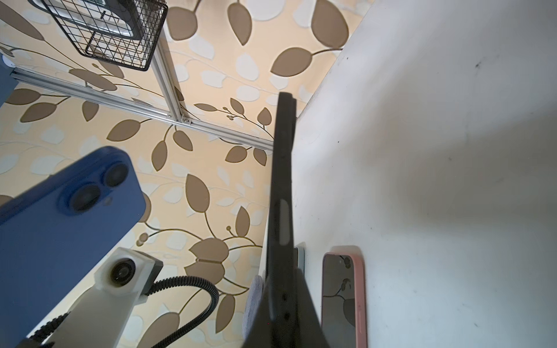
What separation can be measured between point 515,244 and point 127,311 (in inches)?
10.86

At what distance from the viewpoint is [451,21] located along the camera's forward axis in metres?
0.171

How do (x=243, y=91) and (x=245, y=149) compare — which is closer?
(x=243, y=91)

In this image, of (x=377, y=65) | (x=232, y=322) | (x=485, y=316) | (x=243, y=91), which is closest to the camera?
(x=485, y=316)

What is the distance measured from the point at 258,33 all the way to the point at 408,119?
0.376 m

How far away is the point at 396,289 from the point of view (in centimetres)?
16.6

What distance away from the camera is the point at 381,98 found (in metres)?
0.240

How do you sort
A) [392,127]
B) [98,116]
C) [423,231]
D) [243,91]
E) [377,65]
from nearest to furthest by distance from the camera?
[423,231] < [392,127] < [377,65] < [243,91] < [98,116]

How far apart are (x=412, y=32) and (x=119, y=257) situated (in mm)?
366

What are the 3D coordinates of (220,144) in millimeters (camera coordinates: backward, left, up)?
(-844, 279, 99)

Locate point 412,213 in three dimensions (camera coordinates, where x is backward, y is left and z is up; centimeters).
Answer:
(-16.8, -10.9, -3.6)

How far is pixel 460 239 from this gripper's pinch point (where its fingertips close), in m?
0.123

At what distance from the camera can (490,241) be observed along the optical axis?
0.115m

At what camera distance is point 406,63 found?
21.4 centimetres

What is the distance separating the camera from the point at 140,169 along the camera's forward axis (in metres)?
0.725

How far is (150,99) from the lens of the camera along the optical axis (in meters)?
0.727

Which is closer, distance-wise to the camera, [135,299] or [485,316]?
[485,316]

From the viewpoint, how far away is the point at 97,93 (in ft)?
2.390

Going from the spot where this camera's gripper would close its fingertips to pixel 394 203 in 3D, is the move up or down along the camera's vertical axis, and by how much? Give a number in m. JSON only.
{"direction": "up", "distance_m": 0.020}

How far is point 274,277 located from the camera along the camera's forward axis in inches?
2.82

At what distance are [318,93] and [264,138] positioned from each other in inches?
16.52

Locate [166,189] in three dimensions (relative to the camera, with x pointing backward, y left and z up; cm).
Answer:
(-73.3, 44.5, -7.2)

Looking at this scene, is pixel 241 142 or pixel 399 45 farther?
pixel 241 142

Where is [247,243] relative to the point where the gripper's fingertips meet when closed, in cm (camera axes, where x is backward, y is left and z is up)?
(-67.4, 14.9, -22.3)

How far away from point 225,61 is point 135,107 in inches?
19.49

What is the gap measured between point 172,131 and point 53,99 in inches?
15.52

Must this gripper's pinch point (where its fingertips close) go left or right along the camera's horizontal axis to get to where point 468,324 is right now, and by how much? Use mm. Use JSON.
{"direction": "right", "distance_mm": 110}
